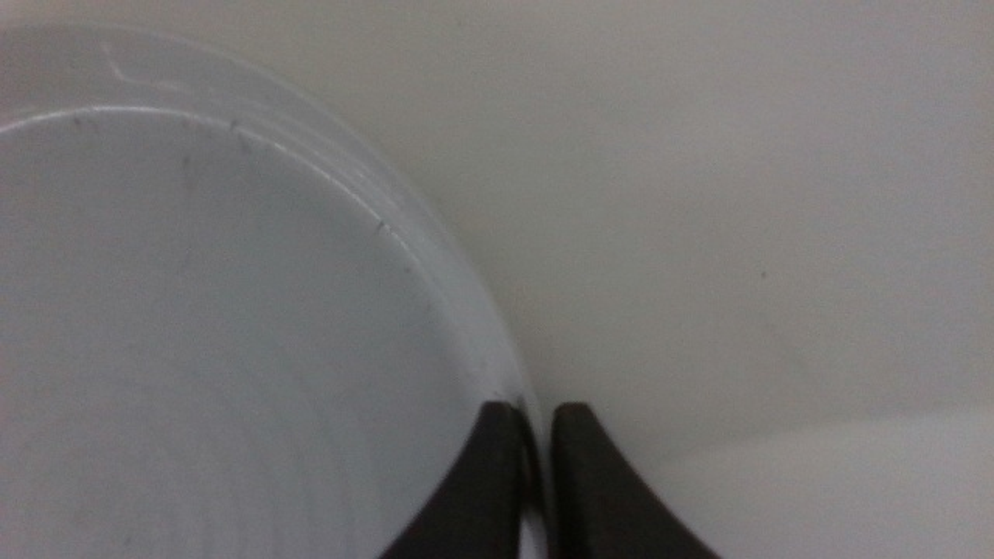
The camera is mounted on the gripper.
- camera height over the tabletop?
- About 0.122 m
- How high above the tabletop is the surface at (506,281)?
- About 0.000 m
